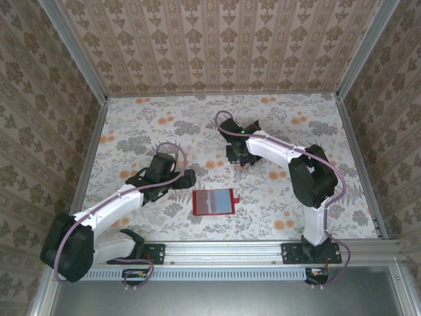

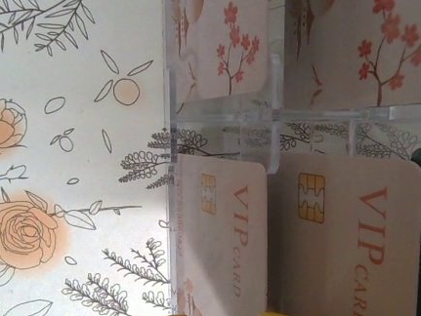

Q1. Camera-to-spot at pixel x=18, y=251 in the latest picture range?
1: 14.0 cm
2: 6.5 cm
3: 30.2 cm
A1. 1: 14.0 cm

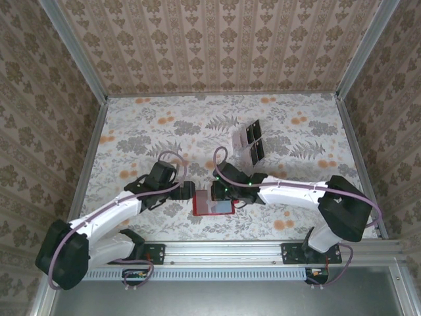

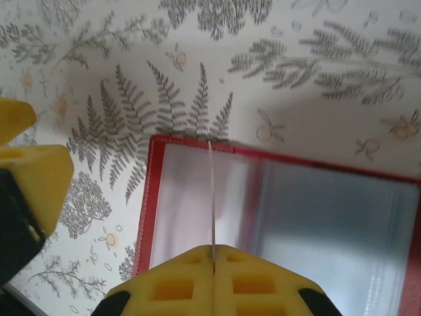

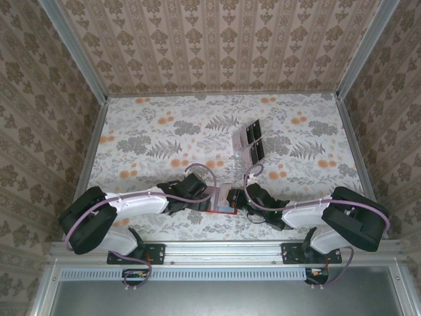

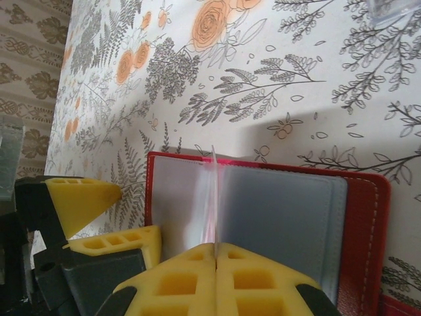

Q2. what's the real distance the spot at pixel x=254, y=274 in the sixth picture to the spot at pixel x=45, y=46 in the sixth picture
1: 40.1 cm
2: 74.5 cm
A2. 2: 74.5 cm

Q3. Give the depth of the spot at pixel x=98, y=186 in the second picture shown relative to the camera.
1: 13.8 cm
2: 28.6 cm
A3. 1: 13.8 cm

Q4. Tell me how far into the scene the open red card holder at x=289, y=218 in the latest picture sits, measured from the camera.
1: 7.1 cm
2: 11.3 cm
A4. 2: 11.3 cm

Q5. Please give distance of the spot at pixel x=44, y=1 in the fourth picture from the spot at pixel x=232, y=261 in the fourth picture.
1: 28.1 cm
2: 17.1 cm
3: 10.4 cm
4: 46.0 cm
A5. 1: 28.1 cm

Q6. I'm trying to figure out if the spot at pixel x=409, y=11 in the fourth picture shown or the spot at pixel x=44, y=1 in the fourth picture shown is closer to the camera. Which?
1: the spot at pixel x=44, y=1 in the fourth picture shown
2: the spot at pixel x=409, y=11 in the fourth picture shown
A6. 2: the spot at pixel x=409, y=11 in the fourth picture shown

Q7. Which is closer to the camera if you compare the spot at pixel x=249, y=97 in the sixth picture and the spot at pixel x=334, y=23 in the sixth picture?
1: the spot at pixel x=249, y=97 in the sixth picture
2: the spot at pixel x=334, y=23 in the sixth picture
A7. 2: the spot at pixel x=334, y=23 in the sixth picture

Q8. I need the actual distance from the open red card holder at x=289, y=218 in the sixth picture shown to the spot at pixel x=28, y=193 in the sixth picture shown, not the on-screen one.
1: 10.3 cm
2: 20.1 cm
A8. 2: 20.1 cm

